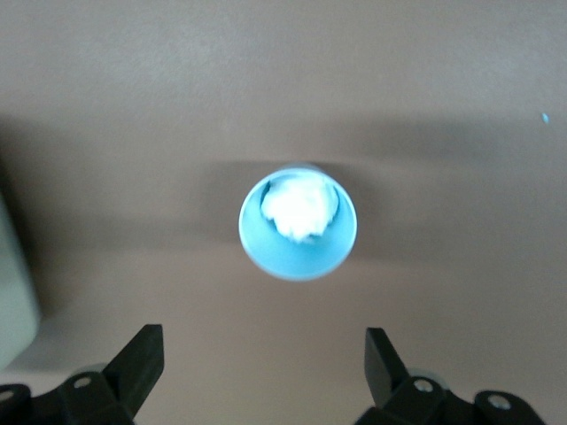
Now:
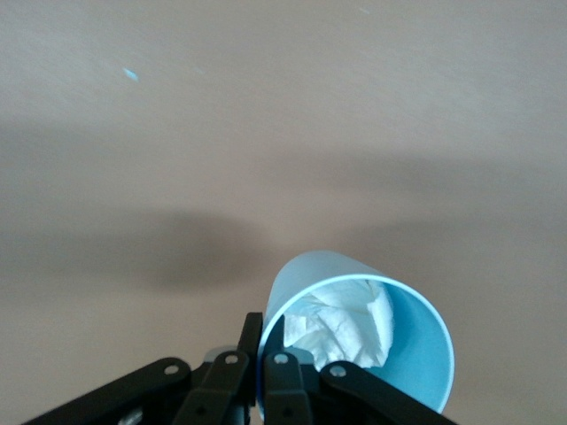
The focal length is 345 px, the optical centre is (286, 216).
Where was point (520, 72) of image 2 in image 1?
out of view
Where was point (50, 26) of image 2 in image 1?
[486, 82]
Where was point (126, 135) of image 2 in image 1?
[525, 174]
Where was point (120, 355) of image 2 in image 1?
[463, 365]
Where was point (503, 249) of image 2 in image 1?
out of view
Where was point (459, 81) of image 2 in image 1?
out of view
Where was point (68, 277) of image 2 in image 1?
[438, 298]
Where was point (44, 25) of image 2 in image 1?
[481, 82]
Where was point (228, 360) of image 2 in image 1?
on the gripper
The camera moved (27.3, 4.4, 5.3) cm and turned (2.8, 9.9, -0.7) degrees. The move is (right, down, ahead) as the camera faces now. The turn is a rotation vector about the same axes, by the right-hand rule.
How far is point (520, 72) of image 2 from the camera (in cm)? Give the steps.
Match in image 1: out of view, so can't triangulate
Depth ≈ 28.4 cm
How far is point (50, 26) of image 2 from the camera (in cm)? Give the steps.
Match in image 1: (486, 82)
Lens distortion: small
Without the rotation = (486, 82) rotated by (-2.8, -9.9, 0.7) degrees = (412, 112)
Shift in x = 412 - 50 = 362 px
Pixels from centre = 412 - 286 = 126 px
Depth = (focal length · move right - pixels from centre · move ahead) / shift = (345 · 27.3 - 126 · 5.3) / 362 = (9418.5 - 667.8) / 362 = 8750.7 / 362 = 24.2 cm
